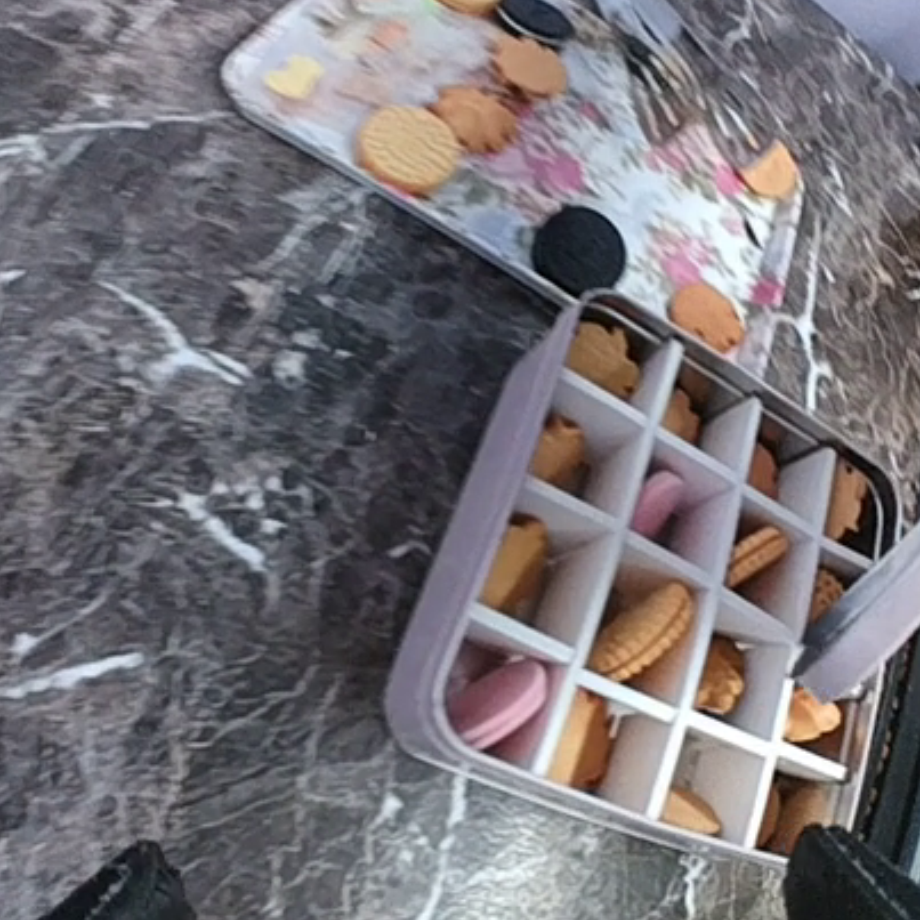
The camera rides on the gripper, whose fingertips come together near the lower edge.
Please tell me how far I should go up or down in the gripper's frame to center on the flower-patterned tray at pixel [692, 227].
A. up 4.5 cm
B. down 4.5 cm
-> A.
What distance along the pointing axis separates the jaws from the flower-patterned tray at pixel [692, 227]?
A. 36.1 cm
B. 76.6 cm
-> A.
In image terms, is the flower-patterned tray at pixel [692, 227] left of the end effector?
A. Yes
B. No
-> B.
